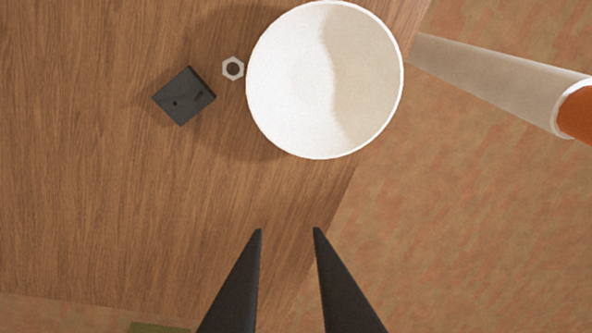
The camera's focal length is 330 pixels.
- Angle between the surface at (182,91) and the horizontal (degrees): 0
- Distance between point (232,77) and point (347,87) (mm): 150
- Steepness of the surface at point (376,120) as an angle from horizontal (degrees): 68
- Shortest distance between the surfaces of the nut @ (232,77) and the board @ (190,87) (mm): 28
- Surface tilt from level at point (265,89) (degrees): 49
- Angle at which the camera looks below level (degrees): 62
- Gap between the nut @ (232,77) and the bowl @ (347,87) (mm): 25
